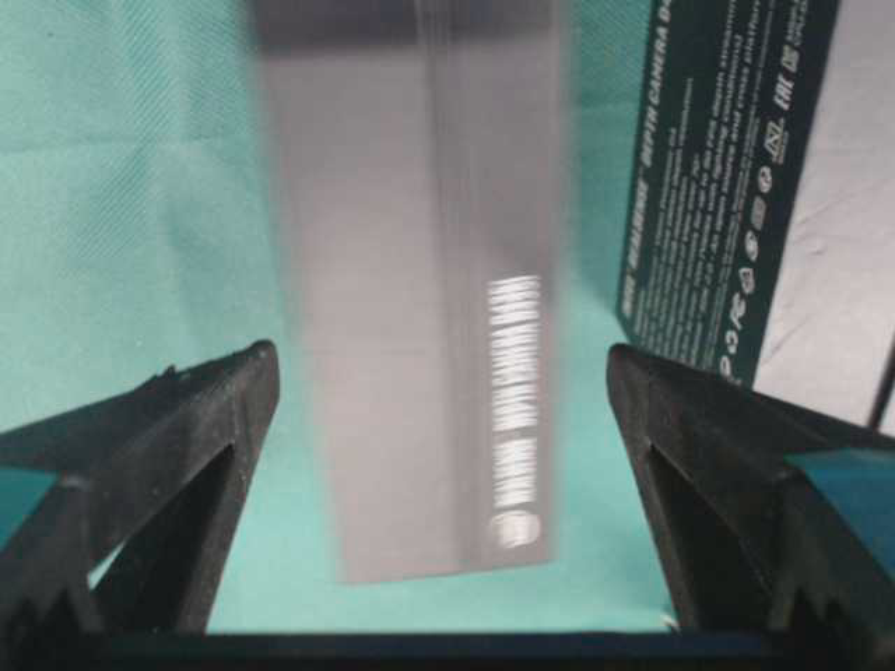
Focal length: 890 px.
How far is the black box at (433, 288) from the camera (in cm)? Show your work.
Actual span: about 5.0 cm
Edge pixels: (290, 291), (556, 287)
Apparent span = sqrt((556 - 290)^2 + (291 - 287)^2) = 266 px
Distance = focal length * actual span / apparent span = 890 * 5.0 / 266 = 16.7 cm
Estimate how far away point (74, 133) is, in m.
0.23
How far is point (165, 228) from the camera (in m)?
0.25
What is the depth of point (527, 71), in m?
0.15
